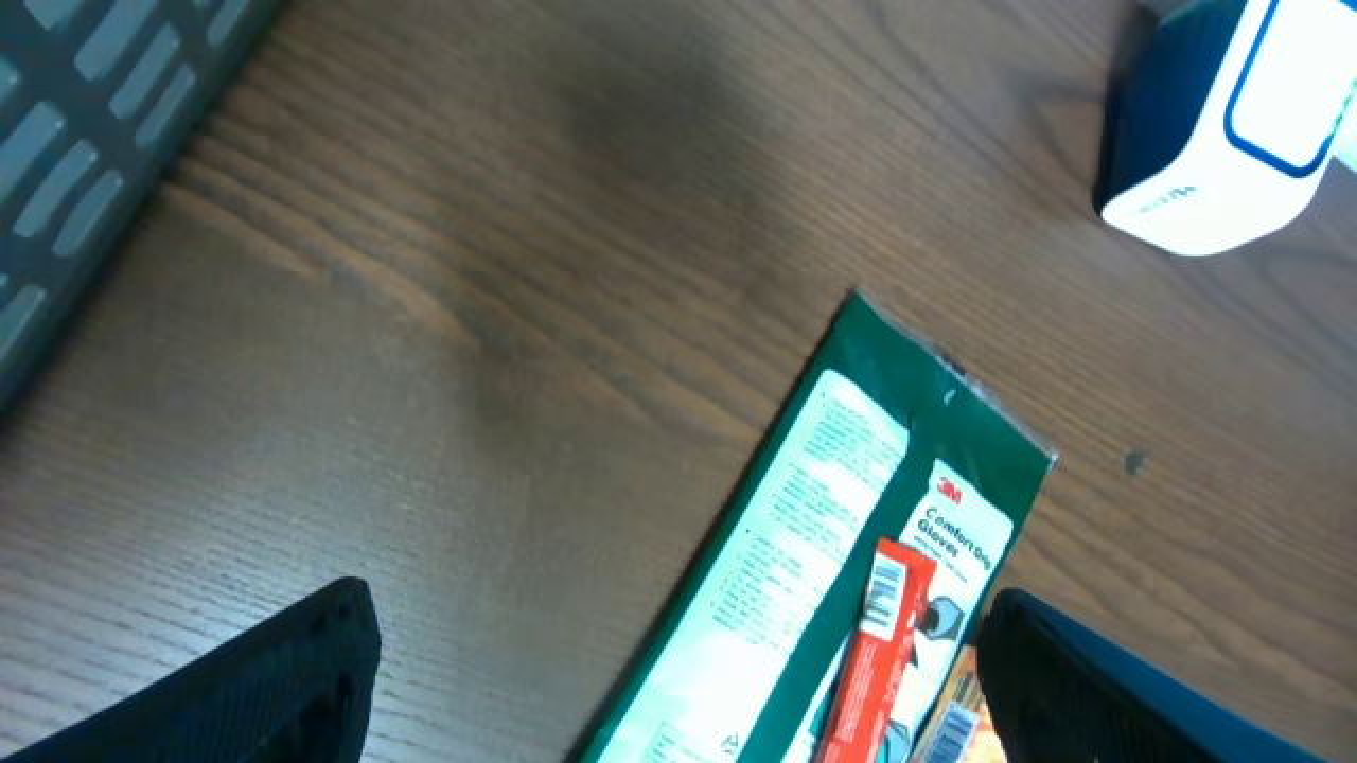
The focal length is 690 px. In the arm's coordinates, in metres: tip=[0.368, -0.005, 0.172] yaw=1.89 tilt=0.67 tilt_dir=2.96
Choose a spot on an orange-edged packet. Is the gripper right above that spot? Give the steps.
Orange-edged packet: pixel (902, 569)
Going straight down, the gripper lands at: (509, 524)
Gap right in the image ~ 0.167 m
Gap up in the image ~ -0.021 m
Image right, in the arm's axes = (cos(yaw), sin(yaw)) = (cos(1.89), sin(1.89)) = (-0.314, 0.949)
Image up, in the arm's axes = (-sin(yaw), cos(yaw)) = (-0.949, -0.314)
Move = gap right * image right + gap up * image up = 0.167 * (-0.314, 0.949) + (-0.021) * (-0.949, -0.314) = (-0.033, 0.165) m
Target = tip + move = (0.368, -0.005) + (-0.033, 0.165) = (0.335, 0.160) m
Length of the move = sqrt((-0.033)**2 + 0.165**2) = 0.168 m
Lined up (within 0.02 m)? 0.168 >= 0.02, so no
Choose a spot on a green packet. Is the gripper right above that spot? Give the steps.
Green packet: pixel (893, 458)
Going straight down, the gripper lands at: (509, 524)
Gap right in the image ~ 0.166 m
Gap up in the image ~ 0.026 m
Image right, in the arm's axes = (cos(yaw), sin(yaw)) = (cos(1.89), sin(1.89)) = (-0.314, 0.949)
Image up, in the arm's axes = (-sin(yaw), cos(yaw)) = (-0.949, -0.314)
Move = gap right * image right + gap up * image up = 0.166 * (-0.314, 0.949) + 0.026 * (-0.949, -0.314) = (-0.077, 0.149) m
Target = tip + move = (0.368, -0.005) + (-0.077, 0.149) = (0.291, 0.144) m
Length of the move = sqrt((-0.077)**2 + 0.149**2) = 0.168 m
Lined up (within 0.02 m)? 0.168 >= 0.02, so no
